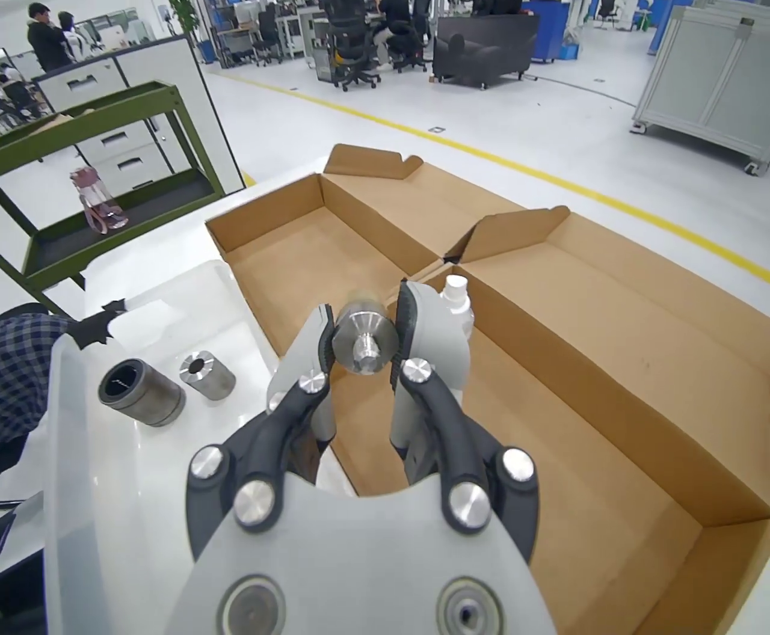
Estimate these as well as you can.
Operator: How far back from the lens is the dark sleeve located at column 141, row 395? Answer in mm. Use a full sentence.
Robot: In camera coordinates, the dark sleeve located at column 141, row 395 has a depth of 281 mm.
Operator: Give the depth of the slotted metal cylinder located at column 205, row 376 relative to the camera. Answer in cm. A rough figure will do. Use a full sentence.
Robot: Relative to the camera, the slotted metal cylinder located at column 205, row 376 sits at a depth of 30 cm.
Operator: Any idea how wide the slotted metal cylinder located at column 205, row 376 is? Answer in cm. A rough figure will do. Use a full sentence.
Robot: The slotted metal cylinder located at column 205, row 376 measures 4 cm across.
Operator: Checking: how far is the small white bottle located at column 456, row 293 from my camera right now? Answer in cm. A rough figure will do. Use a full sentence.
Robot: The small white bottle located at column 456, row 293 appears at a camera distance of 22 cm.
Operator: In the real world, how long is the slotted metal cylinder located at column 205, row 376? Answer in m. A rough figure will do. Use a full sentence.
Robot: A ruler laid along the slotted metal cylinder located at column 205, row 376 would read about 0.06 m.
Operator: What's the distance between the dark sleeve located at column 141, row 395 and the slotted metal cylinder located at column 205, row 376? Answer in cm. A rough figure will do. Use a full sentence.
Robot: Between the dark sleeve located at column 141, row 395 and the slotted metal cylinder located at column 205, row 376, the distance is 6 cm.
